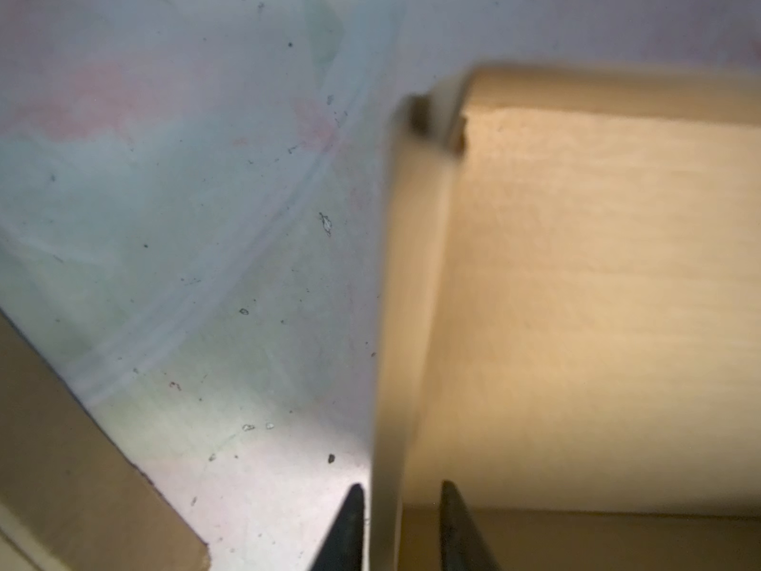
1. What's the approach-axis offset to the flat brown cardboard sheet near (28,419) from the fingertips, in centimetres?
2.6
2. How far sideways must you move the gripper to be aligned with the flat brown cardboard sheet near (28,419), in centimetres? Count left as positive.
13.1
